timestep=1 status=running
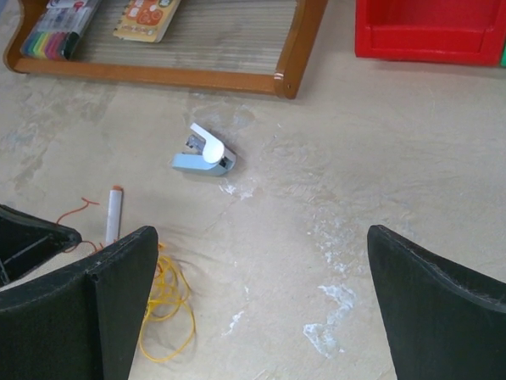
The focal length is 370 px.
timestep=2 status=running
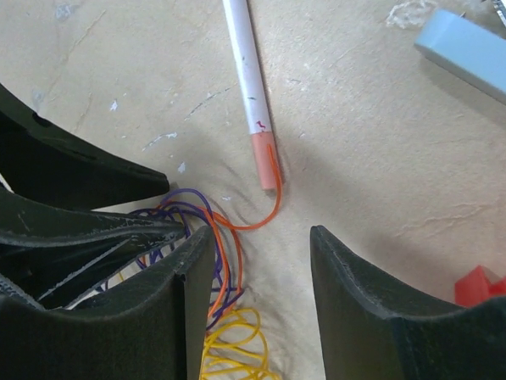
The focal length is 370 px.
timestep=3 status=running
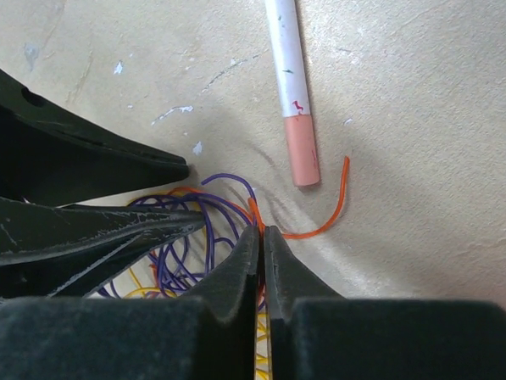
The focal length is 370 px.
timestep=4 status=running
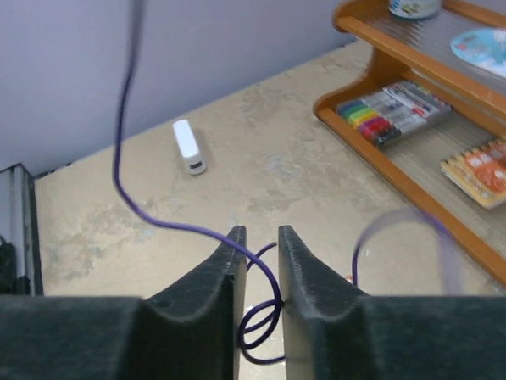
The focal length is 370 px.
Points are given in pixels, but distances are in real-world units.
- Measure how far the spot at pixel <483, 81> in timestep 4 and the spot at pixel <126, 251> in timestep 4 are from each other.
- 47.0cm
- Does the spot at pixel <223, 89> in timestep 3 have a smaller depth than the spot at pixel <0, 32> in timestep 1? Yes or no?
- yes
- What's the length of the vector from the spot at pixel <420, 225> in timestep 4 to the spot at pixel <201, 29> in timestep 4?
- 49.7cm
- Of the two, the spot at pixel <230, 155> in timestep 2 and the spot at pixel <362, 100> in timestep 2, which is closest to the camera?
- the spot at pixel <362, 100> in timestep 2
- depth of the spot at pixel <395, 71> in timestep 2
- 17.2cm
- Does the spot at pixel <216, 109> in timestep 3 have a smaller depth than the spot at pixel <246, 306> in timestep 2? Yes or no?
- yes
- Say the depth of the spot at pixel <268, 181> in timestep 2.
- 19.5cm
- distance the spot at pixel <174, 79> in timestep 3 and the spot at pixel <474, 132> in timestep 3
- 14.4cm
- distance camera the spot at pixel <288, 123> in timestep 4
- 62.2cm
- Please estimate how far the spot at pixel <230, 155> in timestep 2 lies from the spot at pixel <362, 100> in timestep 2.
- 8.0cm
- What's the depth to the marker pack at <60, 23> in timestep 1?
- 56.0cm
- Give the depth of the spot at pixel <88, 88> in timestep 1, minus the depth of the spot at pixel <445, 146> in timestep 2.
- 37.4cm
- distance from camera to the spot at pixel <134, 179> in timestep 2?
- 20.9cm
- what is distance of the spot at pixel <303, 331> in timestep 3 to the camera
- 3.2cm
